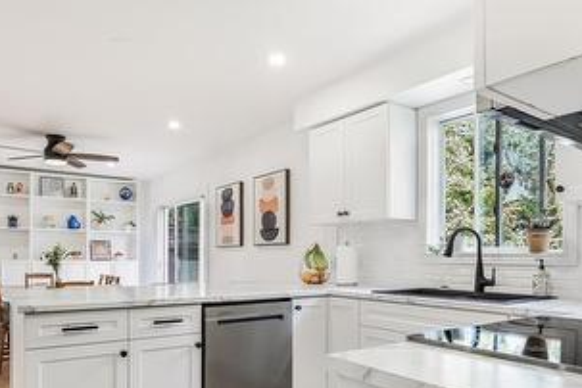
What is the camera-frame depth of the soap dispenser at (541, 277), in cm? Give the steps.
Edge pixels: (541, 258), (541, 295)
True span parallel to the image plane ≈ 21.0 cm
Apparent span = 295 − 258 = 37 px
Focal length ≈ 460 px
Distance from the camera = focal length × true span ÷ apparent span = 460 × 21.0 ÷ 37 = 261.1 cm
